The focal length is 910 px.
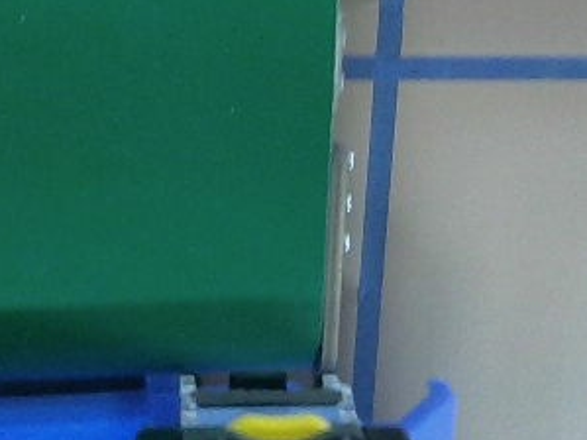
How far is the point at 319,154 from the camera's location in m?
0.282

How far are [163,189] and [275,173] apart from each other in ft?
0.113

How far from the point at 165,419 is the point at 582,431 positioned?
201 mm

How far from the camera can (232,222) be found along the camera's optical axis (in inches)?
11.08

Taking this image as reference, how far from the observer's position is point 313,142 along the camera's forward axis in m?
0.280

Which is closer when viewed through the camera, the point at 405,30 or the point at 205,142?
the point at 205,142

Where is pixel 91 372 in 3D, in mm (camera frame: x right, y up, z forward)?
(-64, -48, 288)

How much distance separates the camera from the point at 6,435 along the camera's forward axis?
1.081 ft

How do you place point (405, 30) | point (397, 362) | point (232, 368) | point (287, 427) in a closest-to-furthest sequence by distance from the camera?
point (287, 427)
point (232, 368)
point (405, 30)
point (397, 362)

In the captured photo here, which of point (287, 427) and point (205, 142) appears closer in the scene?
point (287, 427)

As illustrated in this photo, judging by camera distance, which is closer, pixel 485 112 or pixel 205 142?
pixel 205 142

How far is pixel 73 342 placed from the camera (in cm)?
28.2

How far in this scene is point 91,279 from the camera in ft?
0.911

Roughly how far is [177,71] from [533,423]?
0.252 meters

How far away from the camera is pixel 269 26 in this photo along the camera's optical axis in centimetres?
26.9

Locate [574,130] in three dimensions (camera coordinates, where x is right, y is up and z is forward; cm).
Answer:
(11.5, 3.7, 38.6)

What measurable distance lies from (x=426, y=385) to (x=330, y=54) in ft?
0.614

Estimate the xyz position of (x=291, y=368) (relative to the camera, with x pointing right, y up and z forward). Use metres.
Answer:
(-0.001, -0.047, 0.299)

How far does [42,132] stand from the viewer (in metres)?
0.263

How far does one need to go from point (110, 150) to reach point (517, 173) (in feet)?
0.616

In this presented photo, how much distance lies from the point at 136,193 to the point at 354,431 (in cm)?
14.5

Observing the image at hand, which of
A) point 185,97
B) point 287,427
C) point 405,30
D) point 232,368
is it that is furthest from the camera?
point 405,30

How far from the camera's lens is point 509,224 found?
1.291 ft
